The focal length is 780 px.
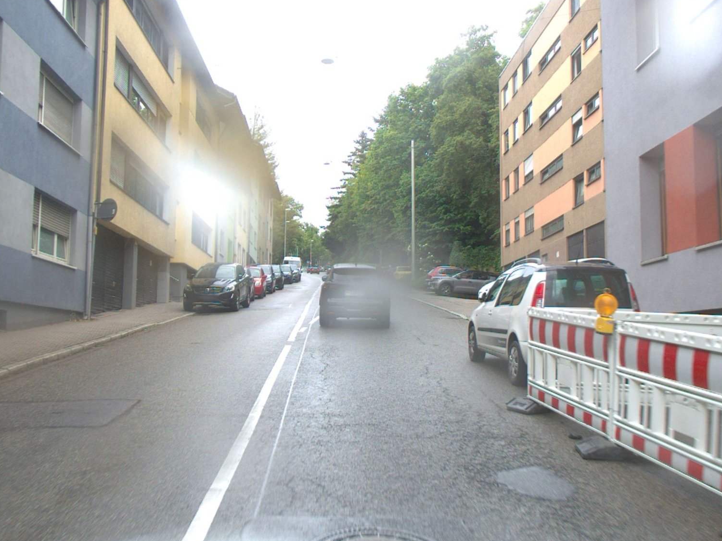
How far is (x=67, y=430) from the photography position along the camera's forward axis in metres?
7.37

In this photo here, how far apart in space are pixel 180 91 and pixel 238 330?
54.6 ft

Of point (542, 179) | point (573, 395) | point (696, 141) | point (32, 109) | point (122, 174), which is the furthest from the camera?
point (542, 179)

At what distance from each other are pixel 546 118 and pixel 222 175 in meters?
18.5

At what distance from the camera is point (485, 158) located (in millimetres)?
54121

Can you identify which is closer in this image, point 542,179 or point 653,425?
point 653,425

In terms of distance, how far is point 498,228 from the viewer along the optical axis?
181ft

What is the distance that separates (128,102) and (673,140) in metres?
17.3

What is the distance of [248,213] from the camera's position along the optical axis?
6066 cm

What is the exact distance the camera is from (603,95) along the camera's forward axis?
1538cm

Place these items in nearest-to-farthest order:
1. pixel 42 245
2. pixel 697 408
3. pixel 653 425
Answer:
pixel 697 408, pixel 653 425, pixel 42 245

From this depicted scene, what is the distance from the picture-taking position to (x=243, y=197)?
186 ft

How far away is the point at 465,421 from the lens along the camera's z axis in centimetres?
792

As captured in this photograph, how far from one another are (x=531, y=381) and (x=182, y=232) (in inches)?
1078

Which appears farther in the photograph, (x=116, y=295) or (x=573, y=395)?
(x=116, y=295)

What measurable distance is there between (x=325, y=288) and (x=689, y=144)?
9.59 metres

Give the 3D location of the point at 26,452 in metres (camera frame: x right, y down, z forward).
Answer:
(-2.79, 1.44, 6.44)

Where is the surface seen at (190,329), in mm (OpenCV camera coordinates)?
(-4238, 1390, 19230)

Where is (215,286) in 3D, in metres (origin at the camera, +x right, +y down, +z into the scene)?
(-4.99, 0.54, 26.62)

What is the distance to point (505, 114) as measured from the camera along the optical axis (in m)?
47.3

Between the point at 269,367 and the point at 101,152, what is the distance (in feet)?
39.9

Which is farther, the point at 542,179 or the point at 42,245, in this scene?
the point at 542,179

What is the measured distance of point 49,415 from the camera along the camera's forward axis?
26.4ft
